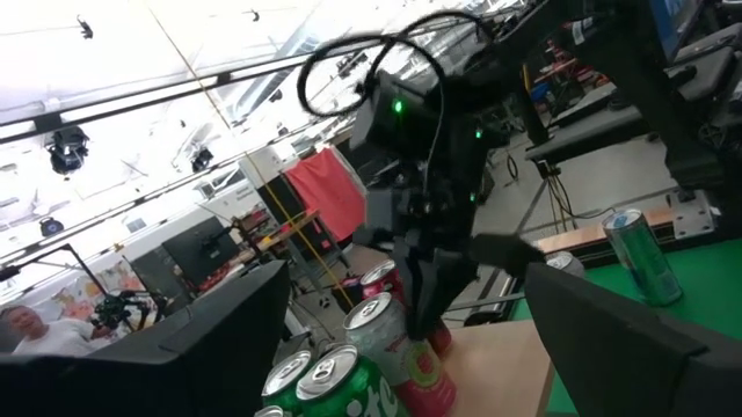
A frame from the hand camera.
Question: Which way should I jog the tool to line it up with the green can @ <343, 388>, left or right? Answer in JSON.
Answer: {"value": "left"}

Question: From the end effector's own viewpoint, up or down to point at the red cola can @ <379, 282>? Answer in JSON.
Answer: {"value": "down"}

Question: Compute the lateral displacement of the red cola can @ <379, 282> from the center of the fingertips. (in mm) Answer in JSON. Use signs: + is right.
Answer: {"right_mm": -5}

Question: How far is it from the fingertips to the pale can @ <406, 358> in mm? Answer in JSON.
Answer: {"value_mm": 258}

